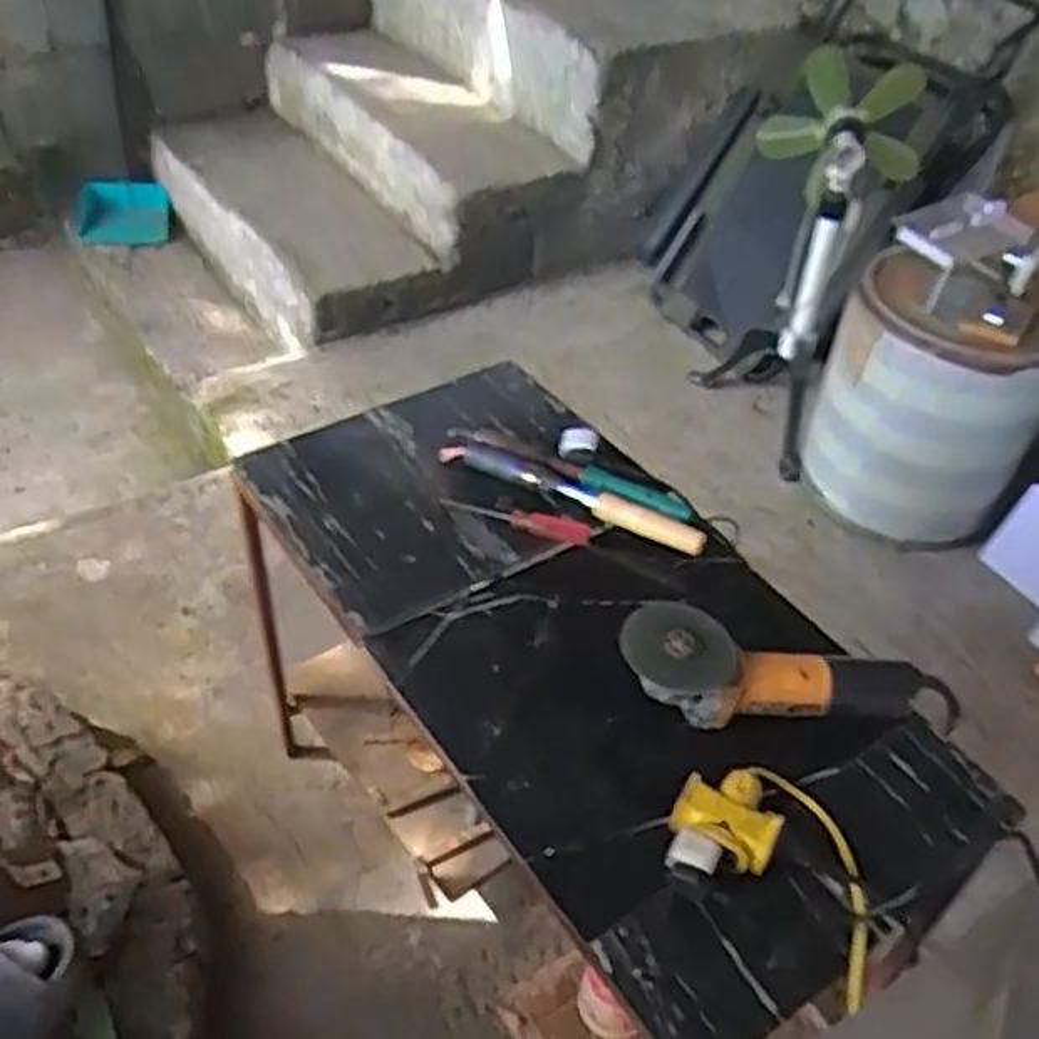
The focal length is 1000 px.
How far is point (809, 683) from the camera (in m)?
0.889
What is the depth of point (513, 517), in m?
1.097
